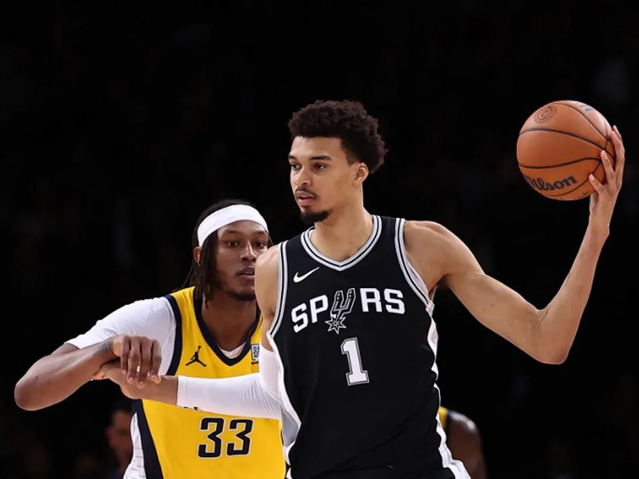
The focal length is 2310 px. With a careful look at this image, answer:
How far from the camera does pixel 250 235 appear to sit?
10.4m

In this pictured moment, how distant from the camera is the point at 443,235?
27.0 ft

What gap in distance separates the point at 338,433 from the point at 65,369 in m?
1.25

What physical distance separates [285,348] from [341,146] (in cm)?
78

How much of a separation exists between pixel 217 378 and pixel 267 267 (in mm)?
1334

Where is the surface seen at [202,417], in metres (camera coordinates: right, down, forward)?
(-0.50, 0.76, 9.83)

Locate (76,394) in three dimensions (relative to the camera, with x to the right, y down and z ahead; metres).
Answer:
(-1.75, 1.12, 16.61)

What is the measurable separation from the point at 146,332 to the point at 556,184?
236 cm

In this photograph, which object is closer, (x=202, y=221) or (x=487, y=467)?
(x=202, y=221)

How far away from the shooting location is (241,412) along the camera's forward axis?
8.79 m

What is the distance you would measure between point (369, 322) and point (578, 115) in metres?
1.05

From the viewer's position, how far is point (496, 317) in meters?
7.98

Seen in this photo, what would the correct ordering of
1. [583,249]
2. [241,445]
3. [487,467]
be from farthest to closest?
[487,467] > [241,445] > [583,249]

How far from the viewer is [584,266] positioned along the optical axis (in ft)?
24.9

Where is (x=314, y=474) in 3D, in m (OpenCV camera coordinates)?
(-0.02, 0.81, 7.98)

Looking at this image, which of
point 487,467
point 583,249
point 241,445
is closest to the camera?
point 583,249

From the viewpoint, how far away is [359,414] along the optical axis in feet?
25.9

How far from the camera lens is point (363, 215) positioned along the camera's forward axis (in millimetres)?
8500

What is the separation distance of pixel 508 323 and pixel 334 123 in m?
1.05

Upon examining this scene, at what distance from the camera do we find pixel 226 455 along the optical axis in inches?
387

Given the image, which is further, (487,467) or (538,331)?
(487,467)

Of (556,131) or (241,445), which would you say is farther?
(241,445)

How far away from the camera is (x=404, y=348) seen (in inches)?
315
